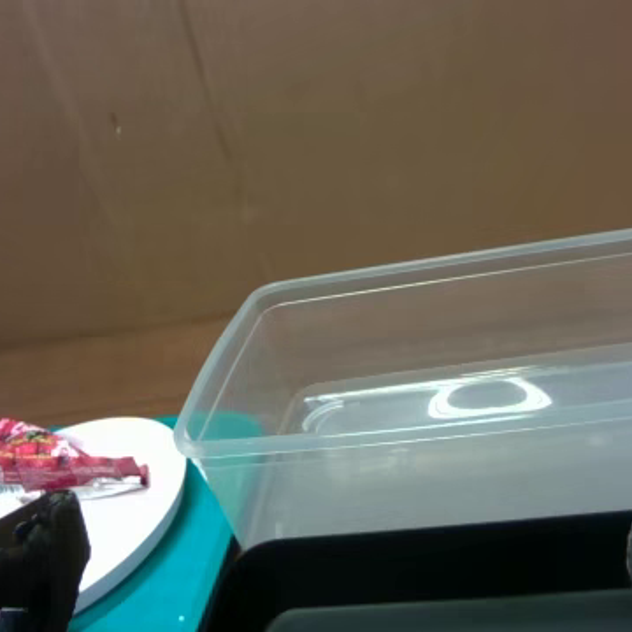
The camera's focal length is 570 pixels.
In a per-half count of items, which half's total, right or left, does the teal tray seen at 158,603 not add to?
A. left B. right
B
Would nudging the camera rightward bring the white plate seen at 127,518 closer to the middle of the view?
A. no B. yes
A
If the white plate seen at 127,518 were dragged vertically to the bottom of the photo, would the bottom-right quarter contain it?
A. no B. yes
A
